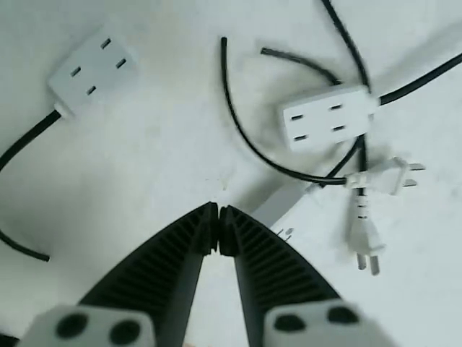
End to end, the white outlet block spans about 57 mm.
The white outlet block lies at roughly 183 mm from the camera.
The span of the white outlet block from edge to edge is 30 mm.
